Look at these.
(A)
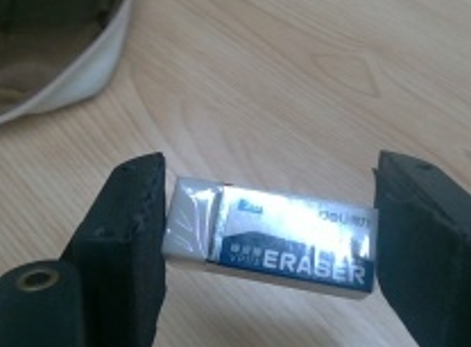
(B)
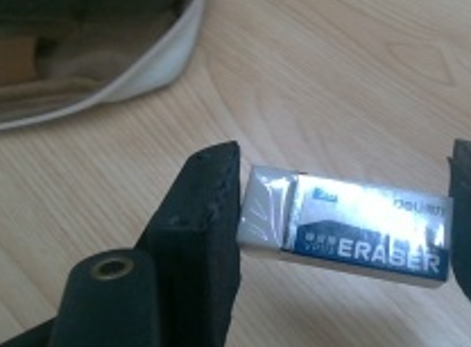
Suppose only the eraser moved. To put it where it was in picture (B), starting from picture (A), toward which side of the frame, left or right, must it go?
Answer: right
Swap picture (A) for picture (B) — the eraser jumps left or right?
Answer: right
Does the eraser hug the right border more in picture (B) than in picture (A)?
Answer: yes
